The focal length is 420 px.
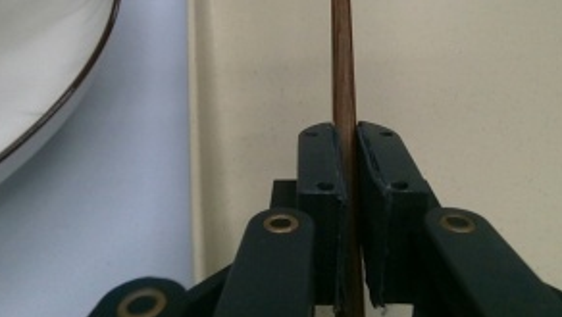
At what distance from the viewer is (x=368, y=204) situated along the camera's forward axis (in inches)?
3.29

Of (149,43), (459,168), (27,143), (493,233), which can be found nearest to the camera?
(493,233)

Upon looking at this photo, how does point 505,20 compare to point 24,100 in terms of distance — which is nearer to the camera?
point 24,100

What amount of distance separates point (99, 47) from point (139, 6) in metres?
0.065

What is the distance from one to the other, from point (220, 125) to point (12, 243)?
0.067m

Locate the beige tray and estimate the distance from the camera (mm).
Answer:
(518, 48), 168 mm

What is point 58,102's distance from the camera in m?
0.106

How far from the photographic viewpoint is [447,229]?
0.068 m

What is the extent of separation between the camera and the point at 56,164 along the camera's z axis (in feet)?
0.433

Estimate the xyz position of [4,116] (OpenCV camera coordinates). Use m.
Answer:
(-0.086, -0.013, 0.133)

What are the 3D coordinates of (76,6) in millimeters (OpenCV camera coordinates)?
(-75, -56, 154)

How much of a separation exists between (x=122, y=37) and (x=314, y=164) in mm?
113

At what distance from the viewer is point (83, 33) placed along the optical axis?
14.6 centimetres

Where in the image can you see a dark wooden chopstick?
(341, 39)

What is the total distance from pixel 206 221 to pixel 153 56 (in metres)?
0.074

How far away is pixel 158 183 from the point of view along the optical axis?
13.1 centimetres

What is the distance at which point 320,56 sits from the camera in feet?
0.522

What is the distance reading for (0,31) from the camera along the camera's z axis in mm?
152

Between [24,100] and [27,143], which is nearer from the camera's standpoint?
[27,143]
